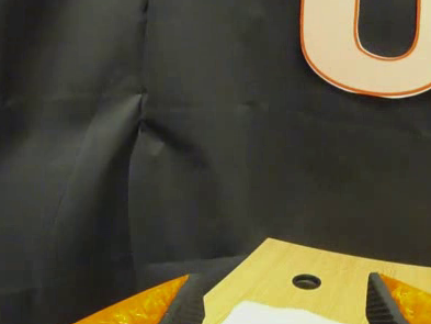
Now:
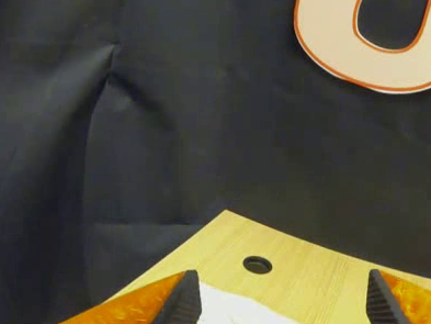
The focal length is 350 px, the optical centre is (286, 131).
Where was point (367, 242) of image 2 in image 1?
[410, 245]
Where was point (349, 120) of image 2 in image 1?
[371, 129]
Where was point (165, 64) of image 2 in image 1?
[191, 104]
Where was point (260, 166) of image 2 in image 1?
[297, 187]
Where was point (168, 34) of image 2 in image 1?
[190, 76]
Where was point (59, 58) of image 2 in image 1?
[91, 109]
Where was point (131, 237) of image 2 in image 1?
[182, 275]
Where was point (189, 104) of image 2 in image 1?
[220, 139]
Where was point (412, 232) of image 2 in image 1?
out of view
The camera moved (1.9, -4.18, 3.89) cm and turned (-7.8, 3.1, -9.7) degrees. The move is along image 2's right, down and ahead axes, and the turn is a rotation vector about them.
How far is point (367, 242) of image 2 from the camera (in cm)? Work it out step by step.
In image 1: (410, 245)
Lens distortion: too large to triangulate
Depth ≈ 63.5 cm
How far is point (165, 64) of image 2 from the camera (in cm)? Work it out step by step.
In image 1: (191, 104)
Lens distortion: too large to triangulate
Depth ≈ 56.3 cm
